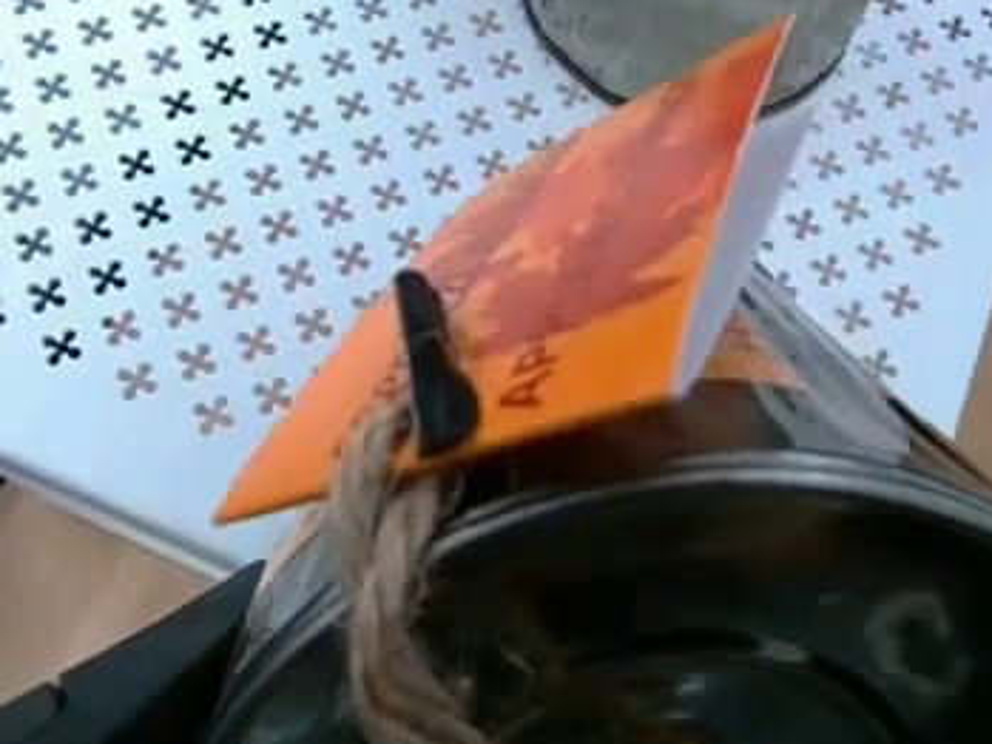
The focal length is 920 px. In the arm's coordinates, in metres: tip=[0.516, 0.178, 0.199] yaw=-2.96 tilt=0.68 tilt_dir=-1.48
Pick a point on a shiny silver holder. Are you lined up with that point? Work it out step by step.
Shiny silver holder: pixel (689, 699)
Spot straight below the gripper: (630, 610)
Offset right in the image: about -0.001 m
Offset up in the image: about -0.012 m
Image right, in the arm's axes = (cos(yaw), sin(yaw)) = (cos(-2.96), sin(-2.96)) = (-0.984, -0.181)
Image up, in the arm's axes = (-sin(yaw), cos(yaw)) = (0.181, -0.984)
Move = offset right * image right + offset up * image up = -0.001 * (-0.984, -0.181) + (-0.012) * (0.181, -0.984) = (-0.001, 0.012) m
Target = tip + move = (0.516, 0.178) + (-0.001, 0.012) = (0.515, 0.190) m
Length of the move = sqrt((-0.001)^2 + 0.012^2) = 0.012 m
Lined up (within 0.02 m)? 0.012 < 0.02, so yes
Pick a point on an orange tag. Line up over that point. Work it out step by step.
Orange tag: pixel (532, 271)
Spot straight below the gripper: (630, 610)
Offset right in the image: about -0.013 m
Offset up in the image: about 0.027 m
Image right, in the arm's axes = (cos(yaw), sin(yaw)) = (cos(-2.96), sin(-2.96)) = (-0.984, -0.181)
Image up, in the arm's axes = (-sin(yaw), cos(yaw)) = (0.181, -0.984)
Move = offset right * image right + offset up * image up = -0.013 * (-0.984, -0.181) + 0.027 * (0.181, -0.984) = (0.018, -0.024) m
Target = tip + move = (0.516, 0.178) + (0.018, -0.024) = (0.534, 0.154) m
Length of the move = sqrt(0.018^2 + (-0.024)^2) = 0.030 m
Lined up already (within 0.02 m)? 0.030 >= 0.02, so no
